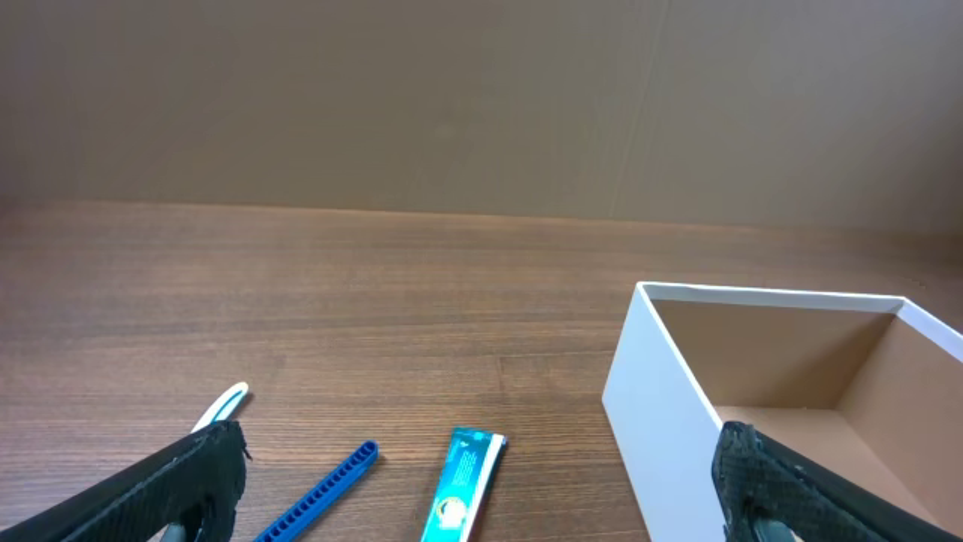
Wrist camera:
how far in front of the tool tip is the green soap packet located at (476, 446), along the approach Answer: Roughly 15.1 centimeters
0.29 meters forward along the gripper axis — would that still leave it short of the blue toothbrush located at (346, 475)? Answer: No
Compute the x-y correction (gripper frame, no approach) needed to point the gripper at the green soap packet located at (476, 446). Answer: Left 0.3 centimeters, then down 15.5 centimeters
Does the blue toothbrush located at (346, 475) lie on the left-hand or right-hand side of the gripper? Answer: Left
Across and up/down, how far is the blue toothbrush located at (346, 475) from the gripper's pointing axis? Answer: Left 7.5 centimeters, then down 14.8 centimeters
